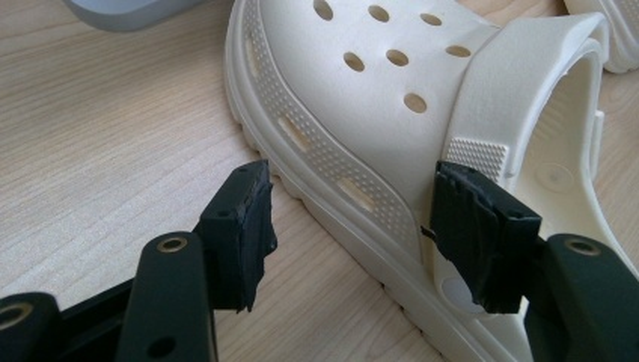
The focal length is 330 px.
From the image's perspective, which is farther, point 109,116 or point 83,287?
point 109,116

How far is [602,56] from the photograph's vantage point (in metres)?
0.114

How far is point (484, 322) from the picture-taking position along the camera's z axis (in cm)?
11.1

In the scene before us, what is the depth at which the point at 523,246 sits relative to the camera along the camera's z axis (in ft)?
0.230

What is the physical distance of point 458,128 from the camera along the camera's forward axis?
0.102m

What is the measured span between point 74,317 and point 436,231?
0.289ft

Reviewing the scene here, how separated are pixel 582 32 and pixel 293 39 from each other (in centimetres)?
9.5

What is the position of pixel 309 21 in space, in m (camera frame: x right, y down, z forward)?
(-0.003, -0.062, 0.127)

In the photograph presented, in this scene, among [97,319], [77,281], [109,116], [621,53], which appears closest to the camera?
[97,319]

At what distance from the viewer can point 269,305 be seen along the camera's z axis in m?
0.147

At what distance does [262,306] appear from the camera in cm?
14.7

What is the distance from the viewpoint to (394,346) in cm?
15.9

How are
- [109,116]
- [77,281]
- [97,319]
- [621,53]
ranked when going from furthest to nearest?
[621,53] → [109,116] → [77,281] → [97,319]

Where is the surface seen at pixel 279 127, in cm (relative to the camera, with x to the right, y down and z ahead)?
(-1.7, -2.3, 14.2)

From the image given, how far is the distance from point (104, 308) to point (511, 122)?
11.0 centimetres

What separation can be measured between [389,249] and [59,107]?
6.13 inches

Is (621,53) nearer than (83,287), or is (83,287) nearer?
(83,287)

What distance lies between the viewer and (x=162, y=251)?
0.068m

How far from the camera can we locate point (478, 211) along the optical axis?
7.6 centimetres

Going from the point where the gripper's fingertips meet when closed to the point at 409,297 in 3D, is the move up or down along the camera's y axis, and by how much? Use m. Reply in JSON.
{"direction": "down", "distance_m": 0.045}

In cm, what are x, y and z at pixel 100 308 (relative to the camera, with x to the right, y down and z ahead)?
(-4.3, 2.5, 6.4)

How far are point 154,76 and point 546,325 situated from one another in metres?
0.178

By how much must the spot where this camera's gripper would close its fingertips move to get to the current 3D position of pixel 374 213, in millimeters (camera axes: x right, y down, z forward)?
(12, 7, 19)

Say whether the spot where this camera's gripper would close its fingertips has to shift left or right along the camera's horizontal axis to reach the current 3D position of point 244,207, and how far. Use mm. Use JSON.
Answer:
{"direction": "left", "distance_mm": 28}

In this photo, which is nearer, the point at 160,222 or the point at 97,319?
the point at 97,319

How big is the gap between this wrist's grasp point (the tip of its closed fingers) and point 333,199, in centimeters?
2.9

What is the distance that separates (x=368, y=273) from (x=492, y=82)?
4.14 inches
